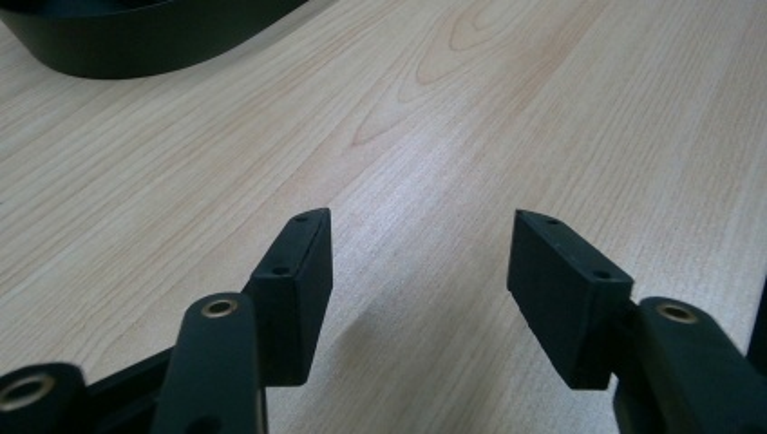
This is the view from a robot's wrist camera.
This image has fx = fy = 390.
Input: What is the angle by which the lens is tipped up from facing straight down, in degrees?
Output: roughly 33 deg
